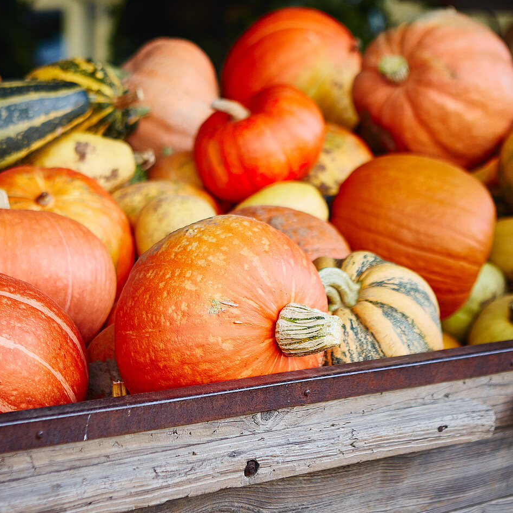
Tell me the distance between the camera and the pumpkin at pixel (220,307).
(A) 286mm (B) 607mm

B

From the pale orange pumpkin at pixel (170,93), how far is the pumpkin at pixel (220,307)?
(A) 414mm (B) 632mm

B

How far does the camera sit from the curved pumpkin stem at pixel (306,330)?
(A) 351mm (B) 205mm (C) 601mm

C

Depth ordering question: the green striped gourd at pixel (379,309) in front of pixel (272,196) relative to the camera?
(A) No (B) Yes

B

